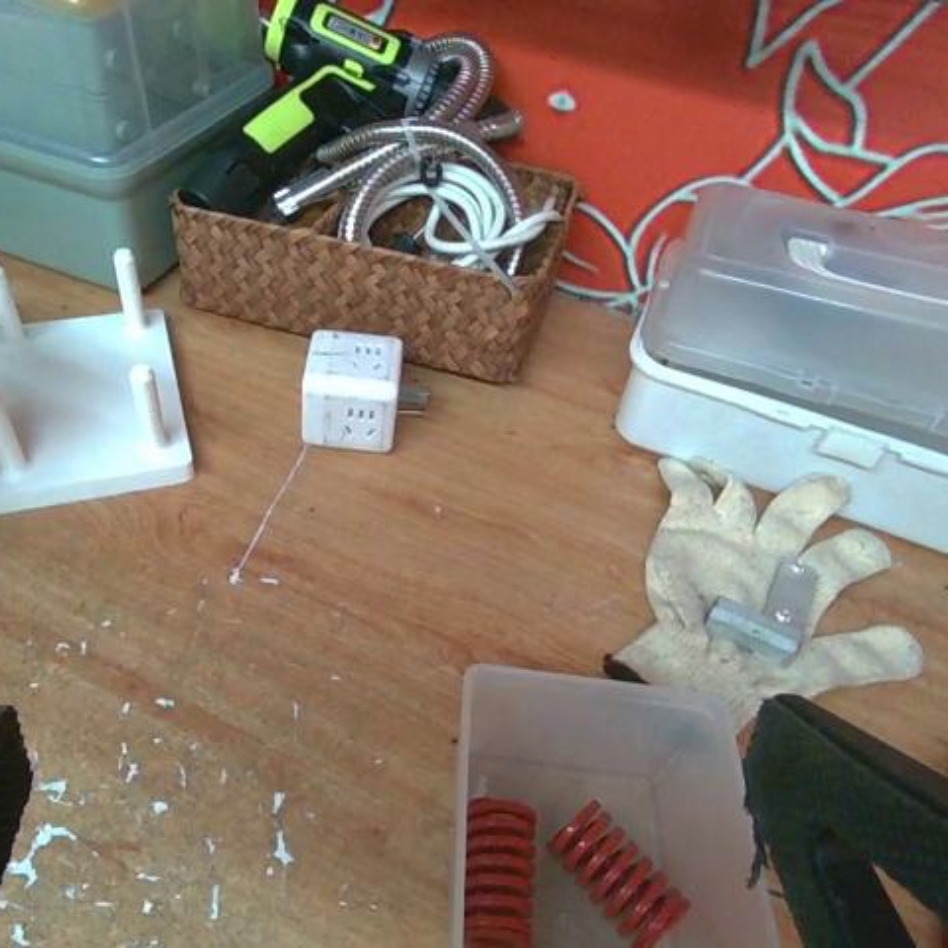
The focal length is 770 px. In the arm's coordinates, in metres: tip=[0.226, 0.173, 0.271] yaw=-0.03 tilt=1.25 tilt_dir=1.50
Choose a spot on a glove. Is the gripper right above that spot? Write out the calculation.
Glove: pixel (711, 552)
Where the gripper would land: below the picture
Offset right in the picture ≈ 0.211 m
Offset up in the picture ≈ 0.238 m
Picture right, in the arm's axes = (cos(yaw), sin(yaw)) = (cos(-0.03), sin(-0.03)) = (1.000, -0.030)
Picture up, in the arm's axes = (-sin(yaw), cos(yaw)) = (0.030, 1.000)
Move = offset right × picture right + offset up × picture up = 0.211 × (1.000, -0.030) + 0.238 × (0.030, 1.000) = (0.218, 0.232) m
Target = tip + move = (0.226, 0.173) + (0.218, 0.232) = (0.444, 0.405) m
Distance to move = √(0.218² + 0.232²) = 0.318 m
Lined up (within 0.02 m)? 0.318 ≥ 0.02, so no
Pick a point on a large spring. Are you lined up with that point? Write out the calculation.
Large spring: pixel (603, 860)
Where the gripper would land: below the picture
Offset right in the picture ≈ 0.105 m
Offset up in the picture ≈ 0.060 m
Picture right, in the arm's axes = (cos(yaw), sin(yaw)) = (cos(-0.03), sin(-0.03)) = (1.000, -0.030)
Picture up, in the arm's axes = (-sin(yaw), cos(yaw)) = (0.030, 1.000)
Move = offset right × picture right + offset up × picture up = 0.105 × (1.000, -0.030) + 0.060 × (0.030, 1.000) = (0.107, 0.057) m
Target = tip + move = (0.226, 0.173) + (0.107, 0.057) = (0.333, 0.230) m
Distance to move = √(0.107² + 0.057²) = 0.121 m
Lined up (within 0.02 m)? 0.121 ≥ 0.02, so no
